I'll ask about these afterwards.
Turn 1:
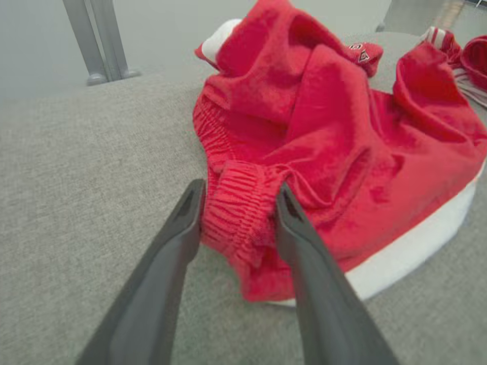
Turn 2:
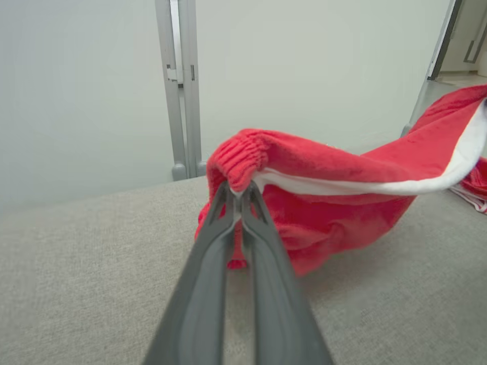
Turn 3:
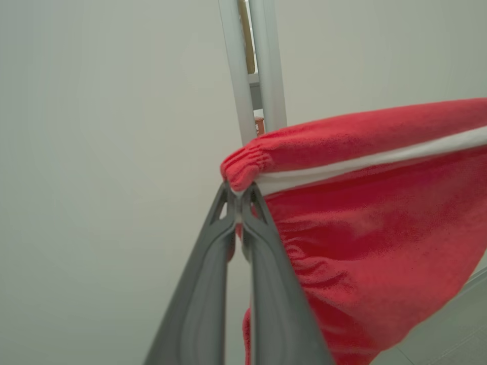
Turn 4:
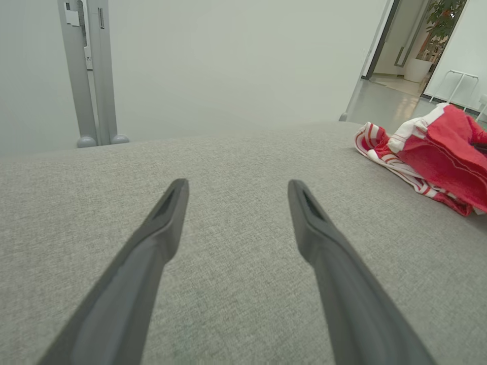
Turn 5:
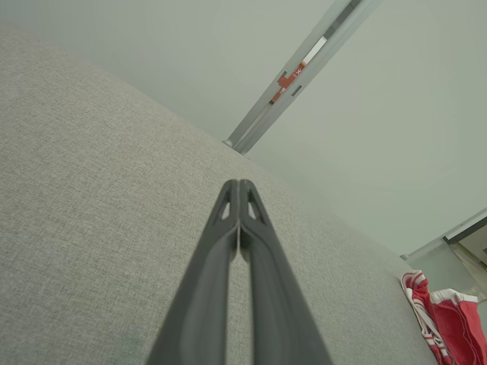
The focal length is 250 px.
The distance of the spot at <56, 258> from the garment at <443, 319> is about 56.5cm.
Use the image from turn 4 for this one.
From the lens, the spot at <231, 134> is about 38.0cm away.
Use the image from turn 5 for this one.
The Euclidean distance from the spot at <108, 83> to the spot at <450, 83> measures 86.8cm.
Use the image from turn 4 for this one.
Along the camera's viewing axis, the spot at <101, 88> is 50.1cm out.
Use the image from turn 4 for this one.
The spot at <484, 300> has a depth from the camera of 18.8cm.
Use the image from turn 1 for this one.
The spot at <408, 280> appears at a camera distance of 12.4cm.
